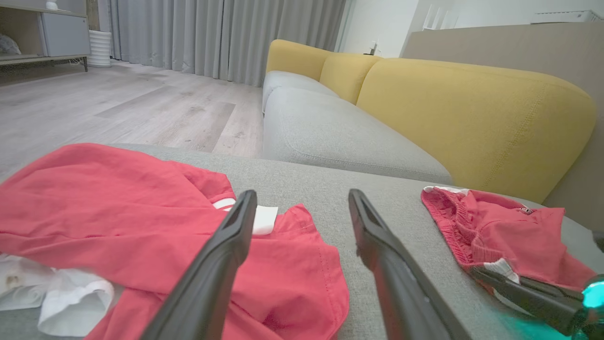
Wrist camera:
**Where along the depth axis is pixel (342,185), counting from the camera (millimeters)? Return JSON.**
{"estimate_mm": 372}

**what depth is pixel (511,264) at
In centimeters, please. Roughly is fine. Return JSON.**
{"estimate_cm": 22}

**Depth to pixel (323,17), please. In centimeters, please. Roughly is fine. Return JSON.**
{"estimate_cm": 313}

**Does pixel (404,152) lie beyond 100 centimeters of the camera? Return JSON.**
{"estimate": false}

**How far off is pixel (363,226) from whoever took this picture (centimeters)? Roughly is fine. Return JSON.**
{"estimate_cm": 9}

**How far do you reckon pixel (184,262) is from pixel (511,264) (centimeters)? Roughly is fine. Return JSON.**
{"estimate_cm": 30}

